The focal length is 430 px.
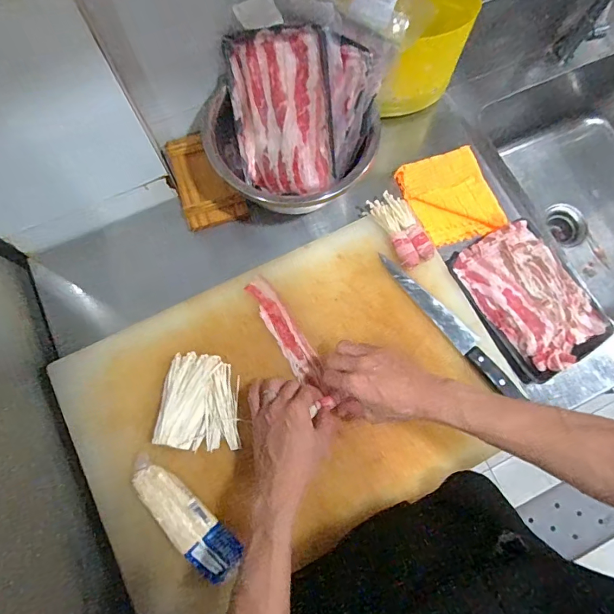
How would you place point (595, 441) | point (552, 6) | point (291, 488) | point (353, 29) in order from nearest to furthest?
point (595, 441), point (291, 488), point (353, 29), point (552, 6)

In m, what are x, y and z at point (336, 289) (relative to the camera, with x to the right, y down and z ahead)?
(0.043, -0.026, 0.640)

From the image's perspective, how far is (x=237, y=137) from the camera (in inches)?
26.19

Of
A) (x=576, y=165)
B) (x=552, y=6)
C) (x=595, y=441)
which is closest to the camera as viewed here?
(x=595, y=441)

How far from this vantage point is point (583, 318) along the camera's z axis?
2.099 feet

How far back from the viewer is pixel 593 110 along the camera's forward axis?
3.604 feet

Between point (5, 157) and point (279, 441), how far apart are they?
479 mm

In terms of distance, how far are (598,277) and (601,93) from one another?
46.4 centimetres

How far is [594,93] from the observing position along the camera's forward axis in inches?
42.36

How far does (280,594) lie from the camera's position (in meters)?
0.403

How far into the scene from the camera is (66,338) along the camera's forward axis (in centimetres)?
66.6

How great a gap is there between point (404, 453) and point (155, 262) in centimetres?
49.2

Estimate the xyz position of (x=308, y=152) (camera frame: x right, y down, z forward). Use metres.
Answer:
(0.002, -0.223, 0.620)

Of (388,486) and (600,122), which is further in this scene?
(600,122)

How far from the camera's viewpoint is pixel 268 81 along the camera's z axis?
58.2 cm

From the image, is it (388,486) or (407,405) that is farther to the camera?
(388,486)

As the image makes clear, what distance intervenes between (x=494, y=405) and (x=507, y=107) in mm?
811

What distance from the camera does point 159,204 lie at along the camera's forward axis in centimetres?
69.0

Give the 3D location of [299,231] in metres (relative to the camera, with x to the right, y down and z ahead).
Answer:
(-0.013, -0.124, 0.708)

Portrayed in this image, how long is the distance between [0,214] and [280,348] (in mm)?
417

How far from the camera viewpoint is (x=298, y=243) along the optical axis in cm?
71.7

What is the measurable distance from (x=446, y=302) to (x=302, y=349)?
22.2 cm

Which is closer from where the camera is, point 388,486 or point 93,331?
point 388,486
